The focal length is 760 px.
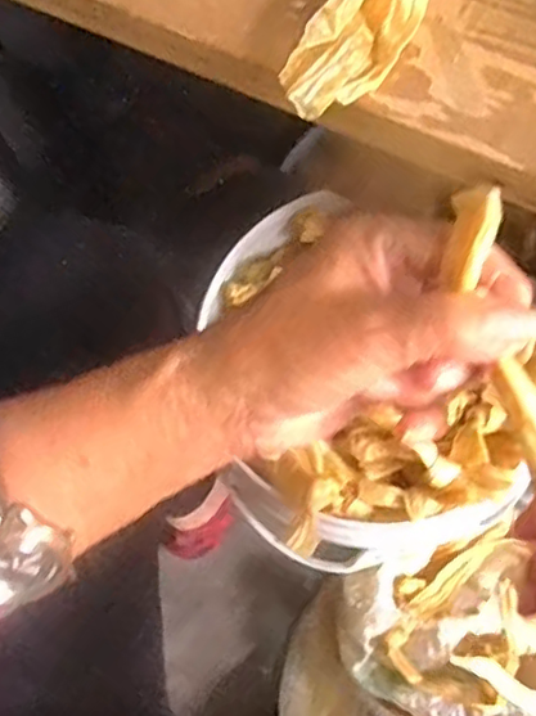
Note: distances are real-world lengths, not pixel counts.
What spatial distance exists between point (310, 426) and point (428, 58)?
8.09 inches

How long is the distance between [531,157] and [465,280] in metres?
0.130

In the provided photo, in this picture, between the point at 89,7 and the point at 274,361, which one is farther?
the point at 89,7

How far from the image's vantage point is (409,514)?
489 millimetres

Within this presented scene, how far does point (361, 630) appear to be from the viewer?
0.639 meters

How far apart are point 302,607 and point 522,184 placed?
49.2 centimetres

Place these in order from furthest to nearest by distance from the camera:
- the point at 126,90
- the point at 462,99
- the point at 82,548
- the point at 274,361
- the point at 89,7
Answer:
the point at 126,90 → the point at 89,7 → the point at 462,99 → the point at 82,548 → the point at 274,361

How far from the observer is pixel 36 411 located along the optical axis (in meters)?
0.274

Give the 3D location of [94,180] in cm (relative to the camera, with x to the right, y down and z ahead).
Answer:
(-15.9, -16.3, 70.9)

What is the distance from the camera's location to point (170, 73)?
2.188 feet

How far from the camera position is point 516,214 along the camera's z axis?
1.802 feet

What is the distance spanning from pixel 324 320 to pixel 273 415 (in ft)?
0.132

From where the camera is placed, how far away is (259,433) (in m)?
0.273

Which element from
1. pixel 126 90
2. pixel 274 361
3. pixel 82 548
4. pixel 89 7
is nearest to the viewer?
pixel 274 361

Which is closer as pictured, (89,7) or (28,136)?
(89,7)

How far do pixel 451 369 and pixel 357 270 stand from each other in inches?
1.85

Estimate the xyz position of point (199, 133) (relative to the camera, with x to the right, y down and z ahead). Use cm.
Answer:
(-6.2, -20.8, 70.6)

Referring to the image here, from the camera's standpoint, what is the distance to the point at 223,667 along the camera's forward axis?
71.3cm

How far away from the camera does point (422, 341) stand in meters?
0.242

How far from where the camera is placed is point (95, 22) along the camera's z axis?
40.8 centimetres

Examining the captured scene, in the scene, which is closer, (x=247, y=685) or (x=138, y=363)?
(x=138, y=363)

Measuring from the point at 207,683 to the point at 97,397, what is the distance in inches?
20.83

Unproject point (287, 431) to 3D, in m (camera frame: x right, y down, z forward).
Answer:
(0.007, 0.027, 0.276)
